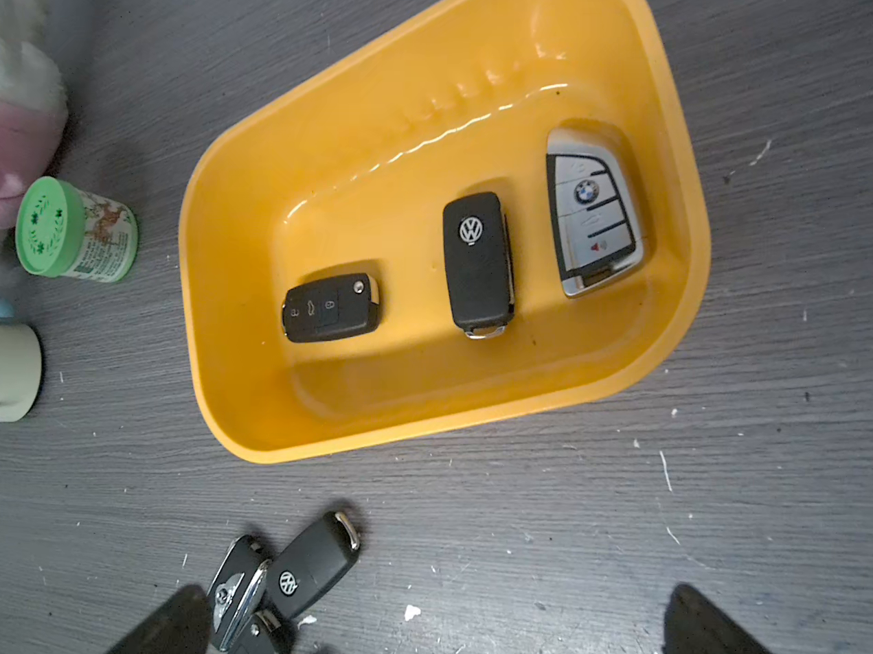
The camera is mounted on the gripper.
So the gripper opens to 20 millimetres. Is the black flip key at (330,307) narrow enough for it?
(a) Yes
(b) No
(b)
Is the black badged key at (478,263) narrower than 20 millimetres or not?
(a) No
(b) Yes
(a)
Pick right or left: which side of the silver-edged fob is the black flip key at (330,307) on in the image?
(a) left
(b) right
(a)
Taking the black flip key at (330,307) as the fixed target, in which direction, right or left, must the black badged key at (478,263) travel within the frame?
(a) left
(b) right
(a)
